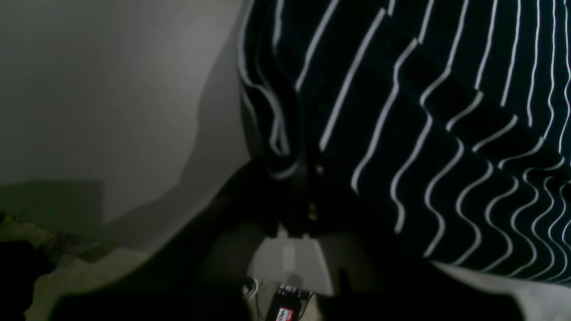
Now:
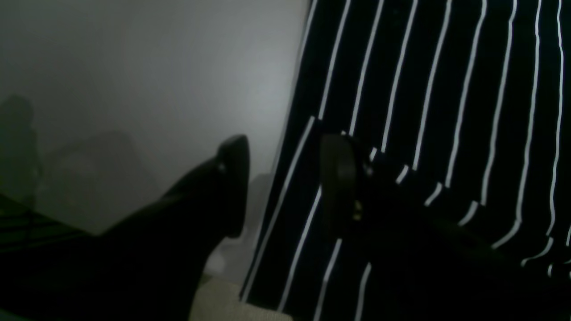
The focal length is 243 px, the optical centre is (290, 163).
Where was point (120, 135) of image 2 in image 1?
out of view
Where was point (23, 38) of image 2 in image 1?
out of view
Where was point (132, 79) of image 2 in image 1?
out of view
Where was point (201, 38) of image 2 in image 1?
out of view
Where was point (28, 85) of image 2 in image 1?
out of view
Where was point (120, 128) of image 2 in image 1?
out of view
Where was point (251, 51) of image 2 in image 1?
out of view
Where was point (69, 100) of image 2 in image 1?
out of view
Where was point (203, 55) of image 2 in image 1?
out of view
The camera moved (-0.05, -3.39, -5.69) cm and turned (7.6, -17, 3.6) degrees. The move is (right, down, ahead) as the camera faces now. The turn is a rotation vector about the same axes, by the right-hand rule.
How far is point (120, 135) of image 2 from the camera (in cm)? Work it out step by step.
Same point in image 1: out of view, so can't triangulate
Estimated depth ~ 19.5 cm
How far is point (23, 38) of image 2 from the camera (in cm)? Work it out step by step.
Same point in image 1: out of view, so can't triangulate
Estimated depth ~ 20.1 cm
